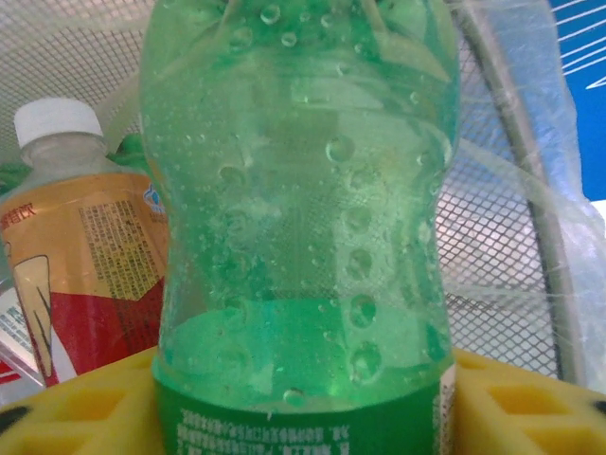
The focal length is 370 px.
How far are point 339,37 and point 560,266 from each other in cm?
11.4

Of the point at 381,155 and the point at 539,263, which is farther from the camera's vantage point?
the point at 539,263

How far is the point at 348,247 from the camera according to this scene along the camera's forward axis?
6.4 centimetres

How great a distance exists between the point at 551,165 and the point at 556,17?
0.492 ft

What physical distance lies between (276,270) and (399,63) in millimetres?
47

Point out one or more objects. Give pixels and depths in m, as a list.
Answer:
- orange-red bottle [86, 265]: 0.120 m
- bin [510, 237]: 0.135 m
- green bottle [304, 237]: 0.064 m

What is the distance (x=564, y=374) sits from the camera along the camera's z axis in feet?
0.42

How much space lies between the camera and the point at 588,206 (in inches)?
4.99

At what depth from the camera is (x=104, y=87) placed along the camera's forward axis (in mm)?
147

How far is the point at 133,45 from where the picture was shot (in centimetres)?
13.2

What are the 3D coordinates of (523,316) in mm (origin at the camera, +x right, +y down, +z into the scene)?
(81, 33, 136)

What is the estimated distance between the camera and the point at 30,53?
124 mm

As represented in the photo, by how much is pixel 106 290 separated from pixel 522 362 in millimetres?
149

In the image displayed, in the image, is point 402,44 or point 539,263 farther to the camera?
point 539,263

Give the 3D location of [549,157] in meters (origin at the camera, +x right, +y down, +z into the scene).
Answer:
(0.082, -0.023, 0.123)

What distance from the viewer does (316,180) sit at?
0.215 feet

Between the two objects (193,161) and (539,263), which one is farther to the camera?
(539,263)

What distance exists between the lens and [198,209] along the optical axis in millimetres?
70
